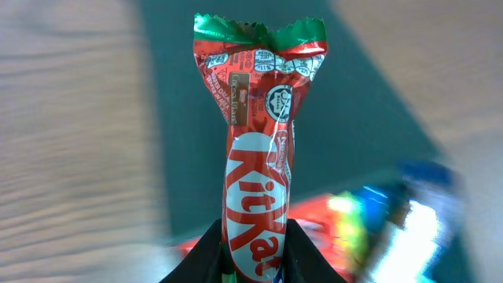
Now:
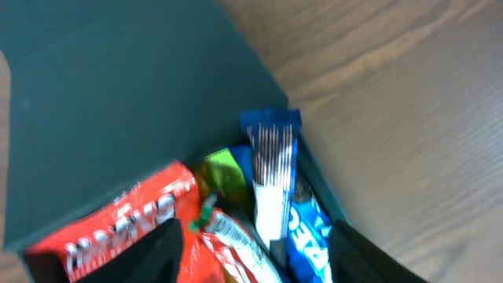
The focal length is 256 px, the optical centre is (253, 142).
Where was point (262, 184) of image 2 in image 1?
[401, 228]
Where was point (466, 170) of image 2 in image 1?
out of view
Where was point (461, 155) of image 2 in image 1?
out of view
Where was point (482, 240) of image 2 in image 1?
out of view
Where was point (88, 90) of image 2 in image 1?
hidden
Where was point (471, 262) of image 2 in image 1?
out of view
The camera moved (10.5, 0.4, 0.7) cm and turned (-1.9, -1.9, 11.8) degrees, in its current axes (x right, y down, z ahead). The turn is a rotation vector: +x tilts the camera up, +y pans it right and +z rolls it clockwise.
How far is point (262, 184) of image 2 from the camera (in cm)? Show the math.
Match in image 1: (401, 228)
Lens distortion: small
With the camera's turn undone = (401, 228) rotated by (1.9, 1.9, -11.8) degrees = (425, 187)
Parallax in x = 425 − 262 = 163 px
Pixels from centre = 425 − 253 = 172 px
Depth = (focal length × move right − pixels from centre × move ahead) ÷ parallax = (256 × 10.5 − 172 × 0.7) ÷ 163 = (2688 − 120.4) ÷ 163 = 2567.6 ÷ 163 = 15.8 cm
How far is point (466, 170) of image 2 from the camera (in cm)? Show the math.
Match in image 1: out of view, so can't triangulate
Depth by eye ≈ 24.1 cm
